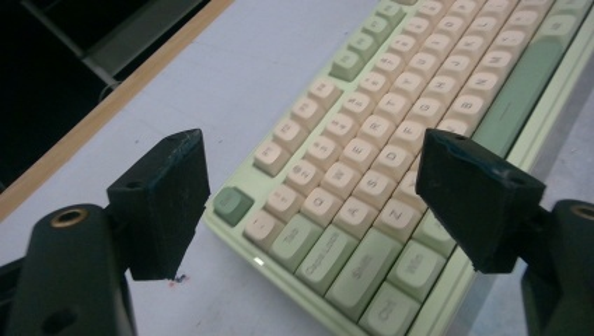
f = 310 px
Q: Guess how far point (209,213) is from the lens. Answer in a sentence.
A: From the lens, point (209,213) is about 0.187m away.
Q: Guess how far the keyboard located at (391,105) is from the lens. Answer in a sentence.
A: From the lens, the keyboard located at (391,105) is about 0.183m away.
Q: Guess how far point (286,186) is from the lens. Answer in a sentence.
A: From the lens, point (286,186) is about 0.171m away.
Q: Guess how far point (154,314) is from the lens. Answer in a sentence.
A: From the lens, point (154,314) is about 0.196m away.
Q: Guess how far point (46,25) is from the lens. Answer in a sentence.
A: From the lens, point (46,25) is about 1.196m away.
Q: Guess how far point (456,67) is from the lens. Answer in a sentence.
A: From the lens, point (456,67) is about 0.182m away.
